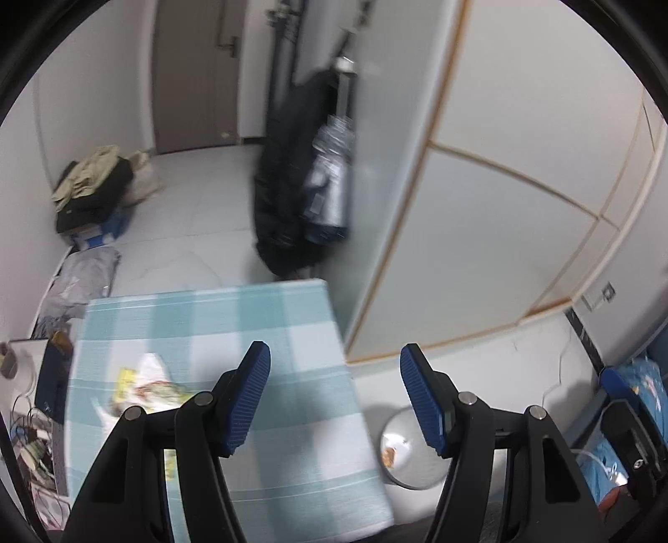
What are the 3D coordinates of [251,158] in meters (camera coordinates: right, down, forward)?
(-0.632, -0.979, 1.761)

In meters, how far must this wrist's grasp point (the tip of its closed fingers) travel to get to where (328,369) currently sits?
0.203

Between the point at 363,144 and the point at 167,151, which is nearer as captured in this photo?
the point at 363,144

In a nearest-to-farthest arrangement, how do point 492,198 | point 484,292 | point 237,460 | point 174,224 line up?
1. point 237,460
2. point 492,198
3. point 484,292
4. point 174,224

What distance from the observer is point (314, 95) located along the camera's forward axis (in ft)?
1.124

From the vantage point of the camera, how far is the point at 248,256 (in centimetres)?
103.4

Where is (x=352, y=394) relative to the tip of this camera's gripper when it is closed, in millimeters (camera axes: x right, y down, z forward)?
(24, 102, 169)

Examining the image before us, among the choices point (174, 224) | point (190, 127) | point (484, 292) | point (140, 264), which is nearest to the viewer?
point (484, 292)

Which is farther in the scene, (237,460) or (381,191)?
(381,191)

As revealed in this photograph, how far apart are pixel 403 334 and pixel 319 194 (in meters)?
0.388

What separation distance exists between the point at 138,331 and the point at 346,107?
488 mm

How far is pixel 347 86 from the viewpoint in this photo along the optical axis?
340mm

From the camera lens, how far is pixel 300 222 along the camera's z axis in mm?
468

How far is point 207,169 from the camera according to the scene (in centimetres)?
158.6

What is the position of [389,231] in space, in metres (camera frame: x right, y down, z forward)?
(0.077, -0.073, 0.338)

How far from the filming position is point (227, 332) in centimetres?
33.1

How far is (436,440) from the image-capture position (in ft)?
0.211

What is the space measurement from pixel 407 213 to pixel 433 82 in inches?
6.89

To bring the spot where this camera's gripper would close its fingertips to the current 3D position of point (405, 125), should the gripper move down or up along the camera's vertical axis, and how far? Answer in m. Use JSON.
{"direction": "up", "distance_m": 0.219}

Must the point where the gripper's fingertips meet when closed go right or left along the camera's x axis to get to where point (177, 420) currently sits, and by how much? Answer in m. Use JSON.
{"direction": "left", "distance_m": 0.047}

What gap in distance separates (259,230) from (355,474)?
467 mm

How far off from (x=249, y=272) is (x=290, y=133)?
0.693 m

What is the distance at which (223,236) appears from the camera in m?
1.101

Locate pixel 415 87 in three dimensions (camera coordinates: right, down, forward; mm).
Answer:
(91, -218, 211)

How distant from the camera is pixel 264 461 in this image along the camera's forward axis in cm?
22.9

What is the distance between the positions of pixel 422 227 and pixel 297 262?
0.290 m

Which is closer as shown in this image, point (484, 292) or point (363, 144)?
point (363, 144)
